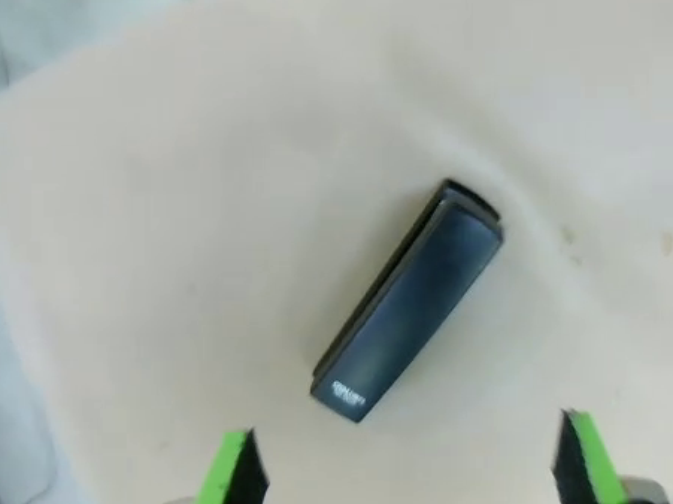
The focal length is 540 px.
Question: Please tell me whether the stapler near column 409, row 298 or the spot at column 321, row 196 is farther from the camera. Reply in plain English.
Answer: Of the pair the stapler near column 409, row 298 and the spot at column 321, row 196, the one farther out is the spot at column 321, row 196.

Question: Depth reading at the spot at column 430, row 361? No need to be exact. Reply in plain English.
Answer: The depth of the spot at column 430, row 361 is 267 millimetres.

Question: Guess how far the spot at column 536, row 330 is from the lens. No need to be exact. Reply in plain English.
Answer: The distance between the camera and the spot at column 536, row 330 comes out to 259 millimetres.

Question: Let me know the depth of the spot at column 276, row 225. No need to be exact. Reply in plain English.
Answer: The depth of the spot at column 276, row 225 is 265 millimetres.

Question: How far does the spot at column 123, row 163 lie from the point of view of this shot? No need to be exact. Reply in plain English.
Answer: The estimated depth of the spot at column 123, row 163 from the camera is 269 millimetres.

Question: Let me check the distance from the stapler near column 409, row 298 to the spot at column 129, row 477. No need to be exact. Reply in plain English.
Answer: Taking depth into account, the stapler near column 409, row 298 and the spot at column 129, row 477 are 212 millimetres apart.

